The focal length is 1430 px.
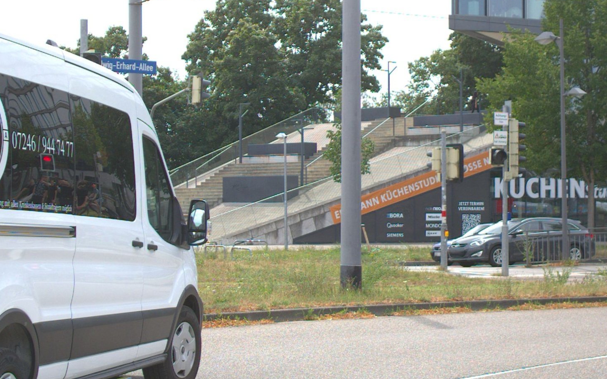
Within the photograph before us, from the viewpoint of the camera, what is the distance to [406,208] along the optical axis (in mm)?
65076

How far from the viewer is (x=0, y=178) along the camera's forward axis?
731 centimetres

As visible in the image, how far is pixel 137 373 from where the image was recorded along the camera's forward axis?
999cm

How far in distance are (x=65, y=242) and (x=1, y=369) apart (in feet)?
2.98

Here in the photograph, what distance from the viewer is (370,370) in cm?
1337

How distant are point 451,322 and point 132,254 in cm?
925

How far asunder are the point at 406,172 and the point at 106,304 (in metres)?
57.1

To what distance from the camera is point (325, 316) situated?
58.8 ft

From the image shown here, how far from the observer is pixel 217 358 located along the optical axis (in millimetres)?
14025

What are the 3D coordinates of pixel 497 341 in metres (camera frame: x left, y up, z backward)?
(-2.18, -1.70, -16.15)

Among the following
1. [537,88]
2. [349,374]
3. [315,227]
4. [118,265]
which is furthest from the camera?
[315,227]

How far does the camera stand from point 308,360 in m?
14.0

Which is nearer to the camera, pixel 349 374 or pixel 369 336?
pixel 349 374

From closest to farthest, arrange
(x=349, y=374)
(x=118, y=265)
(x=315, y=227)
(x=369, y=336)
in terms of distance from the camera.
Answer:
(x=118, y=265)
(x=349, y=374)
(x=369, y=336)
(x=315, y=227)

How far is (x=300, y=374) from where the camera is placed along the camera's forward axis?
13008mm

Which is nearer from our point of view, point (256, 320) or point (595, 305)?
point (256, 320)

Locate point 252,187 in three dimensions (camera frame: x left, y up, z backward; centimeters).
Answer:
(242, 11, -6753)

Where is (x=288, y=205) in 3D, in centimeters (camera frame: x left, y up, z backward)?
(69, -70, -6512)

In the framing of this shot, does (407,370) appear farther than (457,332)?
No

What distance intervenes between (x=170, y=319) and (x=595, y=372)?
4.84 metres

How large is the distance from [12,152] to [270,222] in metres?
55.0

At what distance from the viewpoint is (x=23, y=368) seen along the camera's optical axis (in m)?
7.85

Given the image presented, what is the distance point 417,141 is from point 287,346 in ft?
185
